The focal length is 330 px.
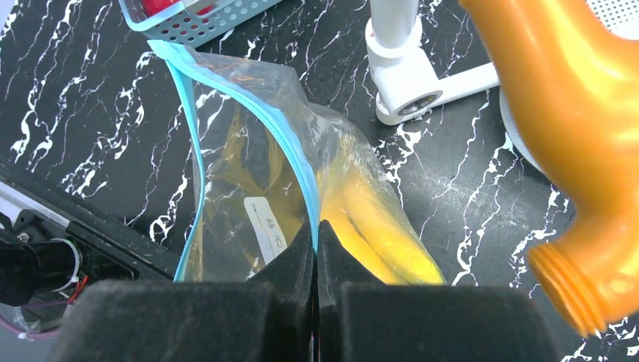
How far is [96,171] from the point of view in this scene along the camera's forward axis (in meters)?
0.43

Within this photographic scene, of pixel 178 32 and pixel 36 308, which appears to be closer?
pixel 178 32

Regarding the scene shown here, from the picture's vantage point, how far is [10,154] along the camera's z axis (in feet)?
1.51

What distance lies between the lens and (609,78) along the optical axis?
0.197ft

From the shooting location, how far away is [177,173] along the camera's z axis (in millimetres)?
409

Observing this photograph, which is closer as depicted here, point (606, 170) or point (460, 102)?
point (606, 170)

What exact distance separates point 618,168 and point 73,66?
58.4 centimetres

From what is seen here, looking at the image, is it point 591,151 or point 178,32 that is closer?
point 591,151

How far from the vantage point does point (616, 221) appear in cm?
6.5

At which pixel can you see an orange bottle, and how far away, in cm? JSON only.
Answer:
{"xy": [565, 113], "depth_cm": 6.4}

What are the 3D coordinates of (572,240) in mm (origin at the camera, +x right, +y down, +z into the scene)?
(54, 12, 70)

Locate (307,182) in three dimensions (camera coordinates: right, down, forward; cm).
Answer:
(-0.4, -0.1, 9.4)

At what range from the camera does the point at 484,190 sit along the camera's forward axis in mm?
343

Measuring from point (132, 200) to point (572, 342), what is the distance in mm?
515

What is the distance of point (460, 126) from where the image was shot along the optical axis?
35.3 cm

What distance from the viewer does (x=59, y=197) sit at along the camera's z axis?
17.36 inches

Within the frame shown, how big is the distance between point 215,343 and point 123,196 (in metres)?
0.46
